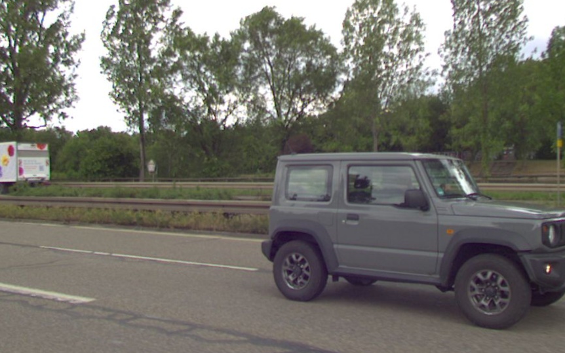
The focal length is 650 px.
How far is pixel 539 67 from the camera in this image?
3556 cm

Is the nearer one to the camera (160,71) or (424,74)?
(424,74)

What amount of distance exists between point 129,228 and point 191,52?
3259cm

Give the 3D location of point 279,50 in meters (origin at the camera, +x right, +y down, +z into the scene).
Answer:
(-0.24, -8.27, 43.78)

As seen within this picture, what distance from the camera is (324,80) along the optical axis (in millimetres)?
41437

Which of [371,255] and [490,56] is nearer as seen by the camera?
[371,255]

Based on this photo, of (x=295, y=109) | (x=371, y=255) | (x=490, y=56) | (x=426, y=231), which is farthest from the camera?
(x=295, y=109)

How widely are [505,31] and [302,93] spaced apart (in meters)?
13.4

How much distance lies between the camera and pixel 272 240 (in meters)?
7.80

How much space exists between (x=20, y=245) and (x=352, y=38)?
3166cm

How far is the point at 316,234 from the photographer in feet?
24.4

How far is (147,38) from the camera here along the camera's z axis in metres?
48.4

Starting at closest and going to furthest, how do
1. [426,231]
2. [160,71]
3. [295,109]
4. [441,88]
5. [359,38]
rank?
[426,231]
[441,88]
[359,38]
[295,109]
[160,71]

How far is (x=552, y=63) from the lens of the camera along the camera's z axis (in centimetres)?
3424

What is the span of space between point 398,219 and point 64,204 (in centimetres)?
1508

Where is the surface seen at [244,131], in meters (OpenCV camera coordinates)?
(-2.99, -3.33, 50.16)

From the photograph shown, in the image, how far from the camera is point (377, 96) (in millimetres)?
42258

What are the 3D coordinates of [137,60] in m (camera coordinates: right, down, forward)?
(-11.24, -8.72, 50.21)

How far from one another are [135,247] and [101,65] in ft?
135

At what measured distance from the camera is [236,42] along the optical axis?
147ft

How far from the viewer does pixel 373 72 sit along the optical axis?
4185 cm

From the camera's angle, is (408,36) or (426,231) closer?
(426,231)

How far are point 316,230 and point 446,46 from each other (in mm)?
32508
